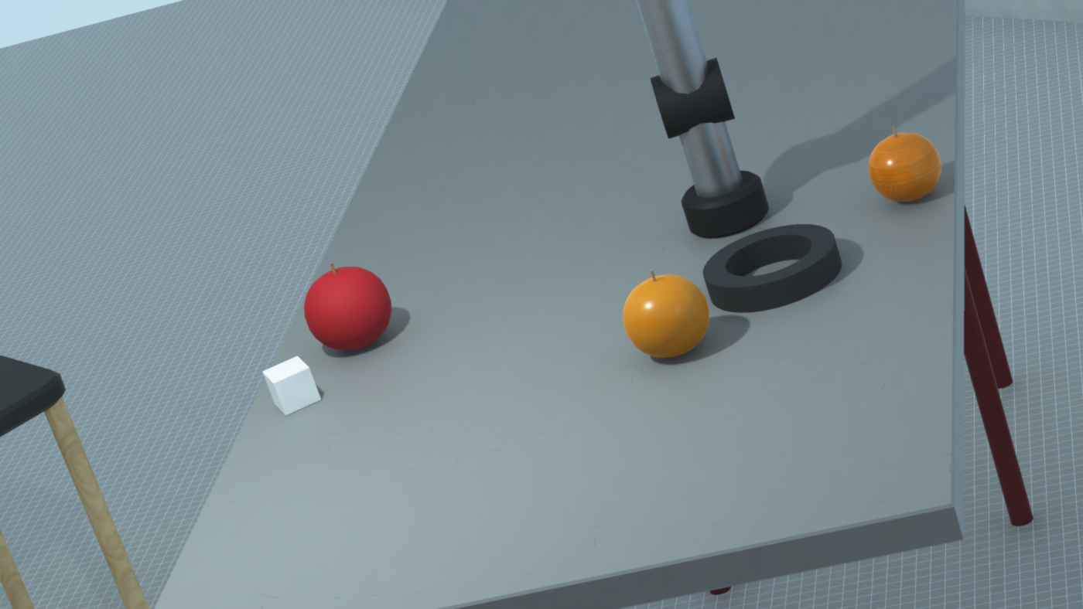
(1) How far does the camera sit from the cube at (292, 386), in metres?
Solution: 2.54
(2) distance camera the point at (701, 156)
In metres, please.
Solution: 2.59
(3) I'd like to know which is nearer the camera: the point at (626, 321) or the point at (842, 539).
Solution: point at (842, 539)
(4) Is distance camera to the point at (728, 119) smaller than 3.4 m? Write 1 for yes and 0 for no.
Solution: 1
(5) From this vantage point, how far off is the point at (695, 216), in metres?
Solution: 2.61
(6) Please tell me the depth of the point at (900, 189) as seen from the camera. In metres, please.
Solution: 2.53
(7) Estimate the true distance between the cube at (292, 386) and the point at (626, 321). In metres, please.
Solution: 0.32
(8) Checking: how far is the point at (301, 382) from my camera right now, in metres?
Solution: 2.54
